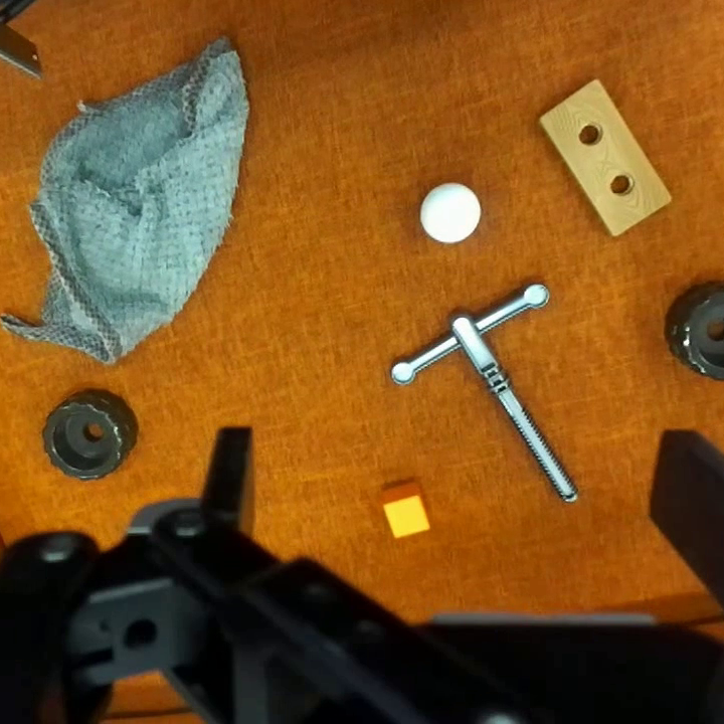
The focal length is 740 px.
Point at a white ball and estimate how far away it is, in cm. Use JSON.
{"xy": [450, 212], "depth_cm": 43.5}
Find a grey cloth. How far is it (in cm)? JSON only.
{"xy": [139, 200], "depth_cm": 46.5}
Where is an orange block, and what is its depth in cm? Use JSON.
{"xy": [405, 511], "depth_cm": 49.6}
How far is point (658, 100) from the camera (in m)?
0.43
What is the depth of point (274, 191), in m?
0.47
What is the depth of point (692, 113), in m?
0.43
